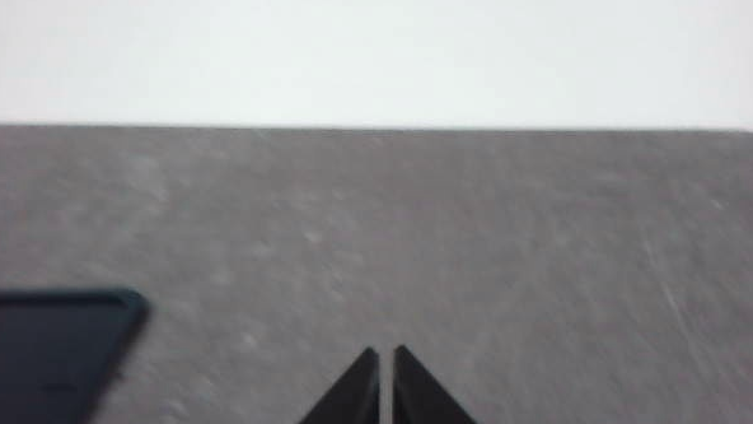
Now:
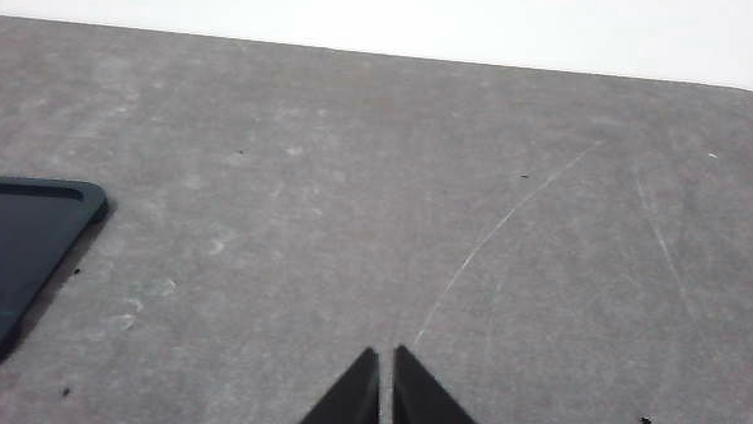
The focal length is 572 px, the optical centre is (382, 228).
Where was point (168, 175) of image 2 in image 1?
[199, 272]
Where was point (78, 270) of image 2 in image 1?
[121, 376]
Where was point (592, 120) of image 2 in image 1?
[596, 178]
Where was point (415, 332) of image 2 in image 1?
hidden
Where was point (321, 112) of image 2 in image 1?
[336, 194]
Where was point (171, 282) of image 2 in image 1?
[207, 381]
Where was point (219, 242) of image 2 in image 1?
[250, 337]
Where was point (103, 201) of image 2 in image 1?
[141, 305]
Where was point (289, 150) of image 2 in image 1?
[310, 237]
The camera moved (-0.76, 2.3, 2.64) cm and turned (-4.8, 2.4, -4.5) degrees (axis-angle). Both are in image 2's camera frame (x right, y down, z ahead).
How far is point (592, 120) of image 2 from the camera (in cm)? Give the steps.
Same point in image 1: (596, 178)
Lens distortion: small
Corrected for the turn = (596, 178) rotated by (4.8, -2.4, 4.5) degrees = (576, 146)
Disparity in y = 146 - 120 = 26 px
Pixels from centre = 146 - 228 = -82 px
Depth = (focal length · move down - pixels from centre · move ahead) / disparity = (572 · 2.3 - (-82) · 2.64) / 26 = (1315.6 - (-216.48)) / 26 = 1532.08 / 26 = 58.9 cm
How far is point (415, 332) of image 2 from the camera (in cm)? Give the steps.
Same point in image 1: hidden, so can't triangulate
Depth by eye ≈ 30.6 cm
